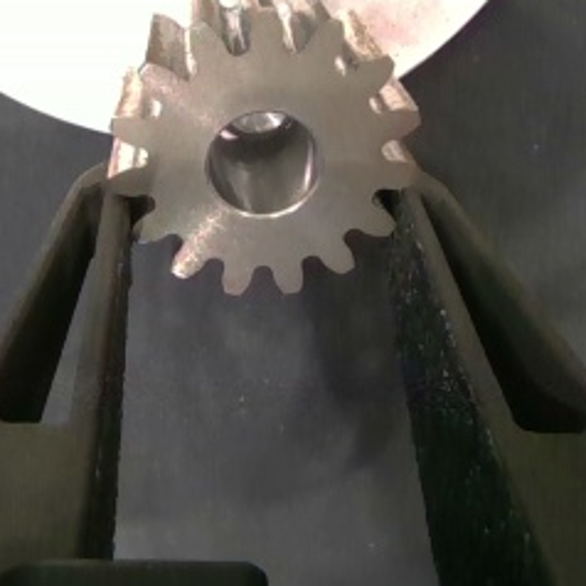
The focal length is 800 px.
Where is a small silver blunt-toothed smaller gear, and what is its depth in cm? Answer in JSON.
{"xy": [249, 173], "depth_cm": 12.6}
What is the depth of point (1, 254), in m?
0.18
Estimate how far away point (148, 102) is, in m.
0.11
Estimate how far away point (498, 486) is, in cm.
7.4
